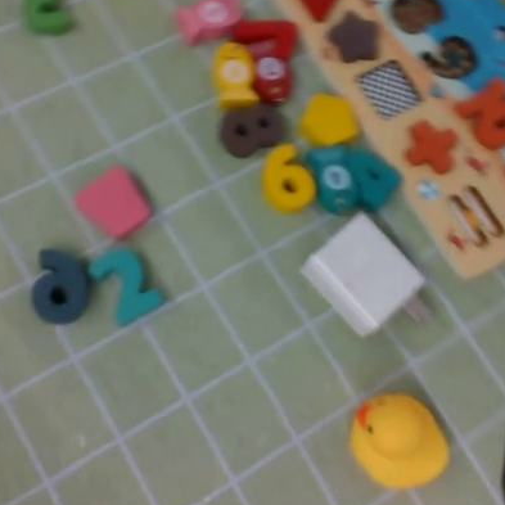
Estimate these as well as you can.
- the rubber duck at (398, 445) grip opening: 4.7cm
- lens-to-white charger block at (359, 271) distance: 41.6cm
- closest between the rubber duck at (398, 445) and the board: the rubber duck
- the white charger block at (359, 271) est. width: 5.2cm
